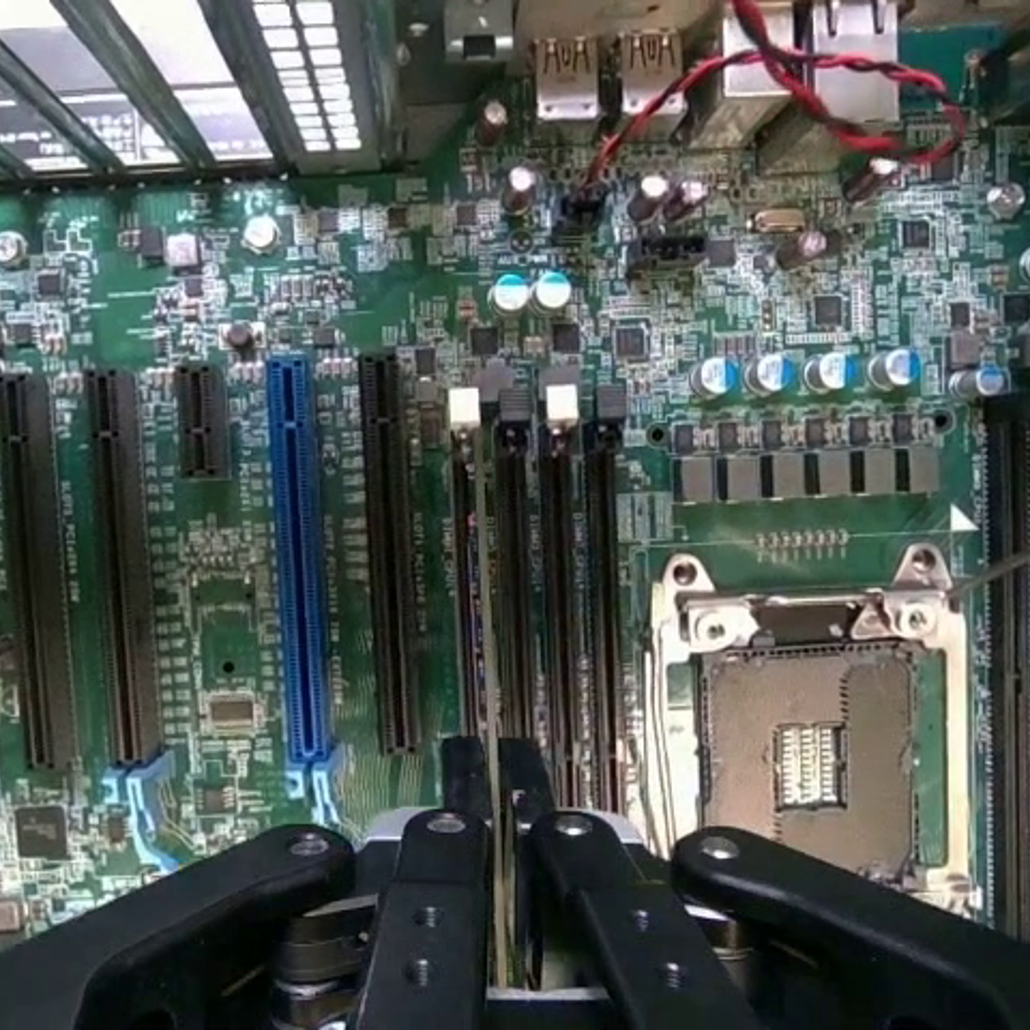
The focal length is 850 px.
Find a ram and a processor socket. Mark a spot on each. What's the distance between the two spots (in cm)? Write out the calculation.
Ram: pixel (490, 623), depth: about 19.3 cm
Processor socket: pixel (807, 741), depth: about 19.8 cm
Gap across the image: about 8.1 cm
Depth gap = 19.8 - 19.3 = 0.5 cm
Total distance = sqrt(gap across the image^2 + depth gap^2) = sqrt(8.1^2 + 0.5^2) = 8.1 cm
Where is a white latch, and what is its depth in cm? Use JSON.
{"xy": [464, 406], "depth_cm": 17.8}
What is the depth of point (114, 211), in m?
0.193
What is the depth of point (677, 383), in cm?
19.5
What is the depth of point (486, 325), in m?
0.195
